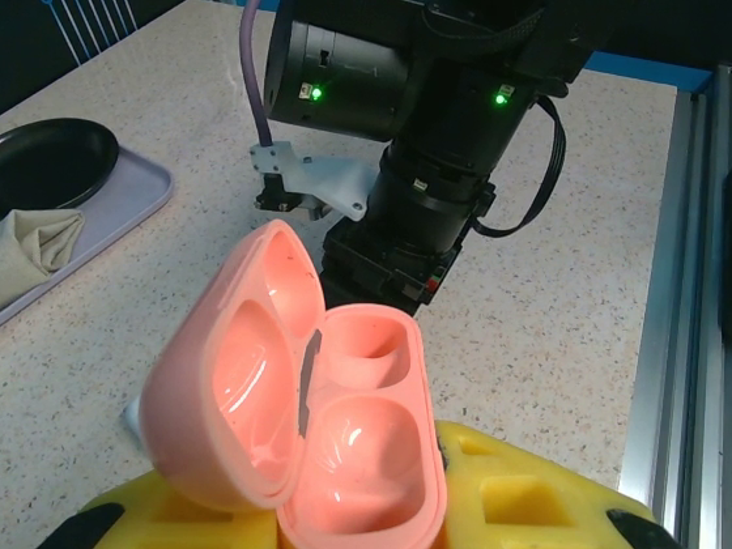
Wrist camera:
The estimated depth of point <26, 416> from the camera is 13.3 inches.
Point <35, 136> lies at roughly 20.1 inches from the camera.
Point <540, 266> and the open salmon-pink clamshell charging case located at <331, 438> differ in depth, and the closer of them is the open salmon-pink clamshell charging case located at <331, 438>.
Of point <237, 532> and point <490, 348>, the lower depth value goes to point <237, 532>.
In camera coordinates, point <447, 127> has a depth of 9.4 inches.
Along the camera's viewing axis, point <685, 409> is 13.4 inches out.
